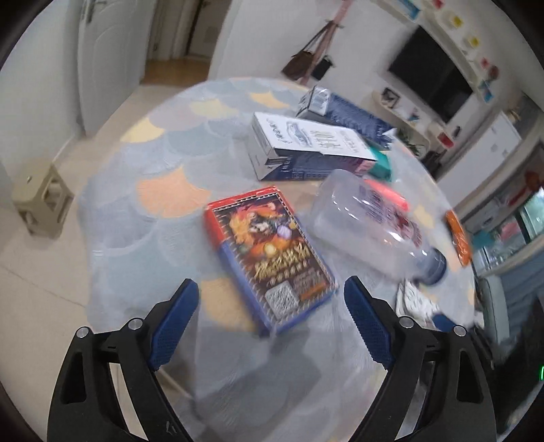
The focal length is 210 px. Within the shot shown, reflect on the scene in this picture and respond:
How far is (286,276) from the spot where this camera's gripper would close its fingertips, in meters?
0.01

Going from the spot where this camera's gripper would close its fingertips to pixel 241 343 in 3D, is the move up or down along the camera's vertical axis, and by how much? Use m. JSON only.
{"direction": "down", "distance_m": 0.040}

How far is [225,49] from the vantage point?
114.4cm

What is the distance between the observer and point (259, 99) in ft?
0.88

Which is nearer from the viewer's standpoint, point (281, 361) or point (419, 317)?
point (281, 361)

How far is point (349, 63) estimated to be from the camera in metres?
1.23

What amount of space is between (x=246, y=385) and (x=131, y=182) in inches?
6.95

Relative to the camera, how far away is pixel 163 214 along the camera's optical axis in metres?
0.14

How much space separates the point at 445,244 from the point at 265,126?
0.33 meters

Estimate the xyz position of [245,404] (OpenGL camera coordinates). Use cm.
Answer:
(-1.7, -11.2, -9.4)

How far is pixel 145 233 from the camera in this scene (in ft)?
0.43

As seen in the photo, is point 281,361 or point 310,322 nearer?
point 281,361

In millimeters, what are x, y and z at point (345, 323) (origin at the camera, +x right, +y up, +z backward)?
(58, -77, -144)

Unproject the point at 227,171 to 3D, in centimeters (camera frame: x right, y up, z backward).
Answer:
(-4.0, 4.8, -18.0)

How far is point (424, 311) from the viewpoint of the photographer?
17.4 centimetres

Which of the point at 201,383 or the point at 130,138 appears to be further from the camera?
the point at 130,138

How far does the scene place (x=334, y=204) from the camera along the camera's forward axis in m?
0.15

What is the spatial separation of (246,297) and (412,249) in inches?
5.59

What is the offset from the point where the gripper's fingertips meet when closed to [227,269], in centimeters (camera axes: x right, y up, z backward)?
(-3.0, 0.4, -0.9)

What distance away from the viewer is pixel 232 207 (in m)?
0.15

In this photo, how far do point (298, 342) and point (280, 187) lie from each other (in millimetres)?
132

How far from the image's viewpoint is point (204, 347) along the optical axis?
108mm

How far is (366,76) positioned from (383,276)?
73.81 inches

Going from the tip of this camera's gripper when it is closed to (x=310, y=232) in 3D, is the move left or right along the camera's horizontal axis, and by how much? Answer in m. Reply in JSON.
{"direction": "right", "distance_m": 0.033}

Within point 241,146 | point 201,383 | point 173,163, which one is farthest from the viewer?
point 241,146

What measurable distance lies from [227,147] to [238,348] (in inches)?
6.90

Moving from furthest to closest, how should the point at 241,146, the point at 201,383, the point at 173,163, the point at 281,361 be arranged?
the point at 241,146
the point at 173,163
the point at 281,361
the point at 201,383
